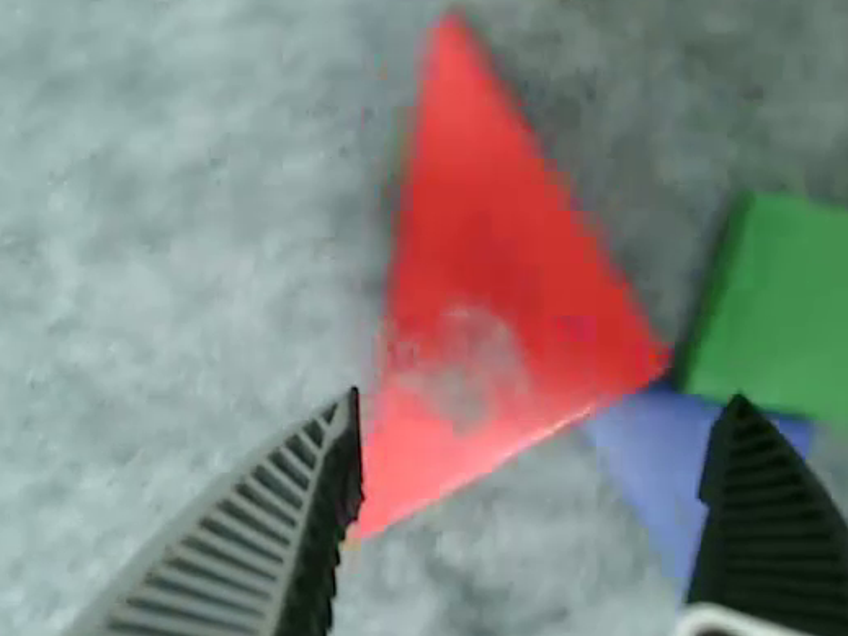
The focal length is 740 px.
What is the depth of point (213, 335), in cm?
14.2
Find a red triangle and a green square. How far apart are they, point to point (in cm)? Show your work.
Red triangle: pixel (513, 316), depth ≈ 13.7 cm
Green square: pixel (822, 295), depth ≈ 13.0 cm
Offset in the image plane ≈ 5.4 cm
Depth offset = 13.7 − 13.0 = 0.7 cm
Straight-line distance = √(offset in the image plane² + depth offset²) = √(5.4² + 0.7²) = 5.4 cm
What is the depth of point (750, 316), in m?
0.132
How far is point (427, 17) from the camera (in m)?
0.126
